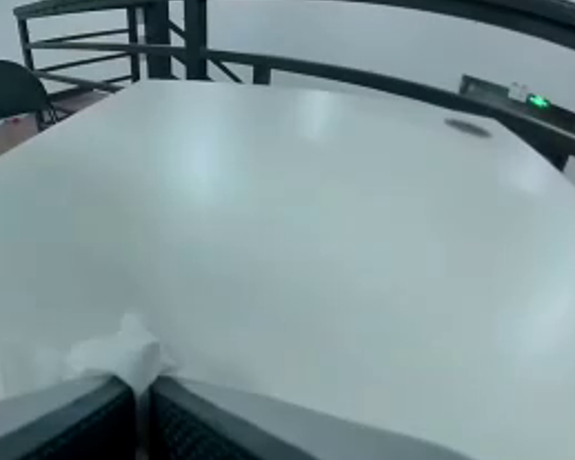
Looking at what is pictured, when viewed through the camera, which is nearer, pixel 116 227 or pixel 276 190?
pixel 116 227

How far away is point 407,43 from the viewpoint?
5026mm

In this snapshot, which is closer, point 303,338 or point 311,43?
point 303,338

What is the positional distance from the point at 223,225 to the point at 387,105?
0.406 m

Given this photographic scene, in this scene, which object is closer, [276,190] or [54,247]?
[54,247]

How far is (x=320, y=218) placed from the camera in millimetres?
236

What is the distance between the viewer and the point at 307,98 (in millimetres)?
499

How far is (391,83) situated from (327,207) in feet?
1.983

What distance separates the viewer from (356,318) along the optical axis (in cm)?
17.1

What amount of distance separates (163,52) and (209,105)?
2.548 feet

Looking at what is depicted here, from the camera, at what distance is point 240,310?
0.159 metres

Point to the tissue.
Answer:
[116, 358]

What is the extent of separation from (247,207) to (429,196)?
0.505 feet

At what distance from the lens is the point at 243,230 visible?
0.211 metres

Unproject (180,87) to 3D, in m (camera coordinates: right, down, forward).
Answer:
(-0.155, -0.226, 0.488)

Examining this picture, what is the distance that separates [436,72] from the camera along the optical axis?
204.67 inches

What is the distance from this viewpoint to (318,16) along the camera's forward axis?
514.7 centimetres

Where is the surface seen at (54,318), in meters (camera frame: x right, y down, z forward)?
(-0.102, 0.043, 0.125)
